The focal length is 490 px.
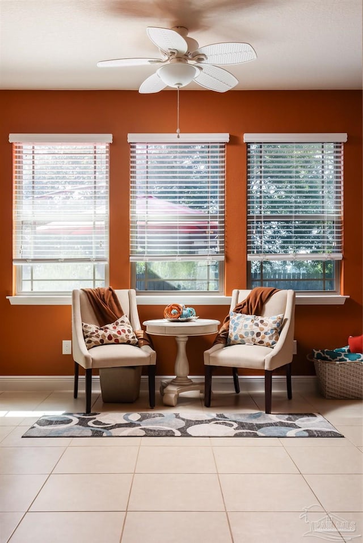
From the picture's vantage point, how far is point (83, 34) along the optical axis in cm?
344

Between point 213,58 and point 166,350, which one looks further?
point 166,350

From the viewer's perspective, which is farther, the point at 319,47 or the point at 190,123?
the point at 190,123

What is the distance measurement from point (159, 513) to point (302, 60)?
11.2 ft

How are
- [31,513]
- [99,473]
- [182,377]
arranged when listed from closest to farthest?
[31,513]
[99,473]
[182,377]

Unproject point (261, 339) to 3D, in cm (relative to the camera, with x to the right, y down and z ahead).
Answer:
(66, 56, 400)

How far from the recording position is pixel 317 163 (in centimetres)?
455

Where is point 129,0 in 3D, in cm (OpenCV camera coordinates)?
(-31, -164, 294)

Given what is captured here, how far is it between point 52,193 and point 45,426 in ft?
7.09

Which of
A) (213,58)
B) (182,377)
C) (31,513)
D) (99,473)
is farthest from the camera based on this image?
(182,377)

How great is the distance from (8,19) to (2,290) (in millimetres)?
2315

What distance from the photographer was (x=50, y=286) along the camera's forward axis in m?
4.58

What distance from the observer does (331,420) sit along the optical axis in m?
3.54

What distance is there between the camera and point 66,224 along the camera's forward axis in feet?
14.8

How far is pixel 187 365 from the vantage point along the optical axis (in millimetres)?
4152

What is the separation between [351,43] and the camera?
140 inches

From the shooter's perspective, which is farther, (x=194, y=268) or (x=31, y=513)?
(x=194, y=268)

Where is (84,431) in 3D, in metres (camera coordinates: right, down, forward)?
(-0.65, 1.07, 3.25)

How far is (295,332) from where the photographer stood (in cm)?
454

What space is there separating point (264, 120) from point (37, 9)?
2236mm

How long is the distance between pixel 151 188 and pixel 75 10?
1.74 metres

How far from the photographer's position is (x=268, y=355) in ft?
12.1

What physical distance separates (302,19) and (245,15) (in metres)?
0.39
